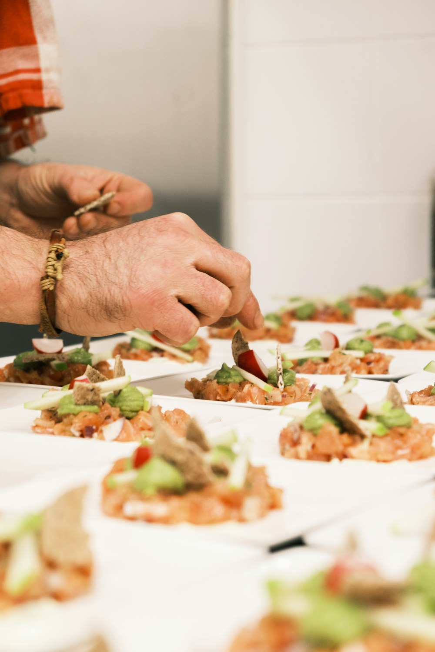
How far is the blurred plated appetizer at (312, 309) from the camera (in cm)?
154.1
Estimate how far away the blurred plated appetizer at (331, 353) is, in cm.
121.9
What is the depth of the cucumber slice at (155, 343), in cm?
129.5
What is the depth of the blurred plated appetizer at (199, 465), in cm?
88.5
